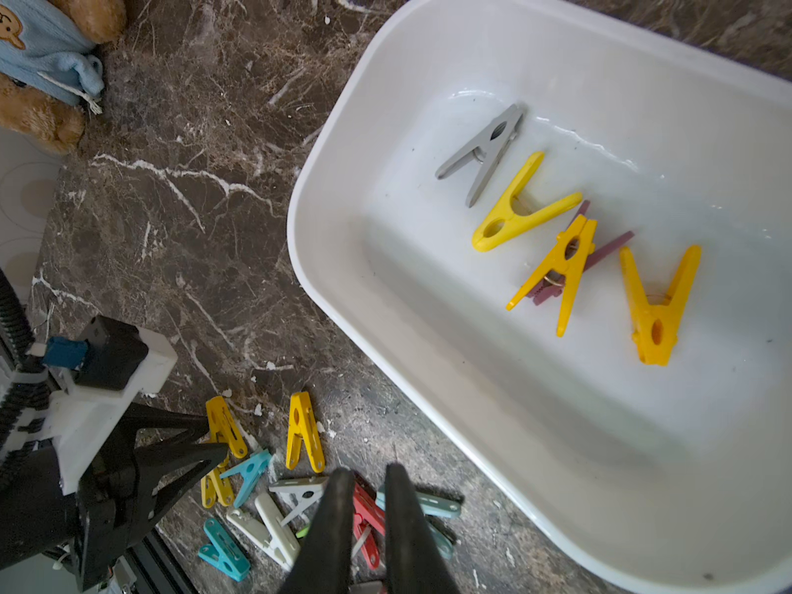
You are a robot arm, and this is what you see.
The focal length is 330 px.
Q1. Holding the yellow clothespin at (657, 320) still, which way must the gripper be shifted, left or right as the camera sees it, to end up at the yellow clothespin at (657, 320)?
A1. Right

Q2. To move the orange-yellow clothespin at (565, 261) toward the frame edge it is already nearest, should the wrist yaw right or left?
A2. Left

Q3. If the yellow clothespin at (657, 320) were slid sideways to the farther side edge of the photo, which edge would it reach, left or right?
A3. Left

